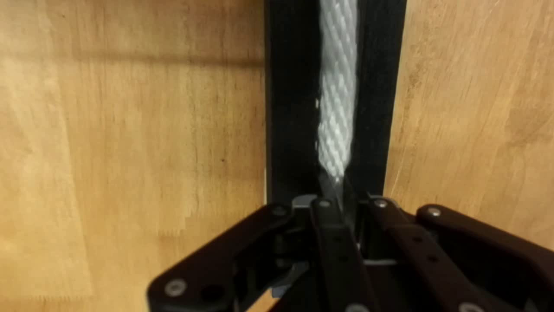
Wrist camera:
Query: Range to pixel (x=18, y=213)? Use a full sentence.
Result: Along the camera's viewing axis, pixel (x=18, y=213) is 235 millimetres out.
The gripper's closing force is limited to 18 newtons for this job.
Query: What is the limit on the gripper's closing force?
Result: The gripper's closing force is limited to 18 newtons.
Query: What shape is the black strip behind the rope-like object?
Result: Long, straight rectangle
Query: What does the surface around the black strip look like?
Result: Light brown wood with visible grain
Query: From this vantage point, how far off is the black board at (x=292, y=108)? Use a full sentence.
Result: The image puts the black board at (x=292, y=108) at a depth of 158 millimetres.
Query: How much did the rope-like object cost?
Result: Can't tell from the photo
